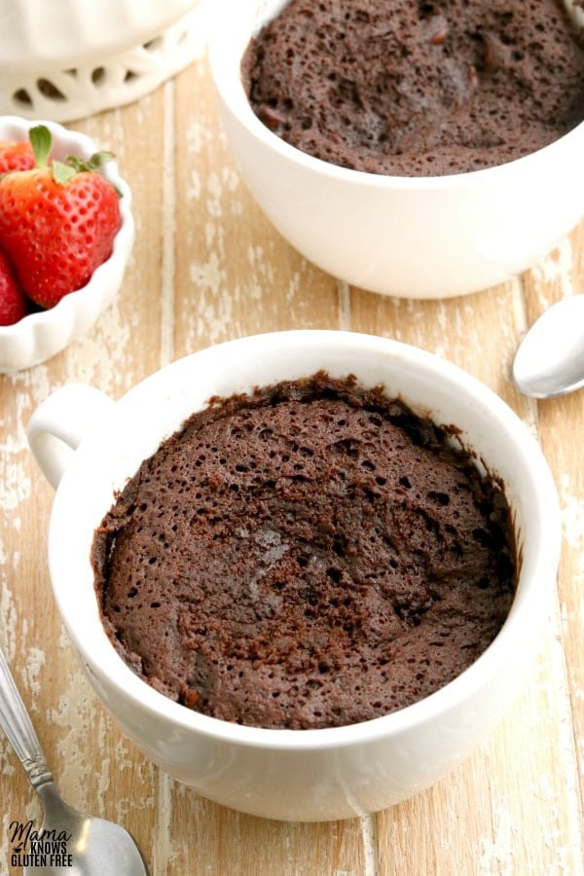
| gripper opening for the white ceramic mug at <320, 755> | 118 mm |
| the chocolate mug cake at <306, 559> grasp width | 98 mm |
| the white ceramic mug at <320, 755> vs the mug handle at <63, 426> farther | the mug handle |
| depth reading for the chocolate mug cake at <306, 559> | 411 mm |
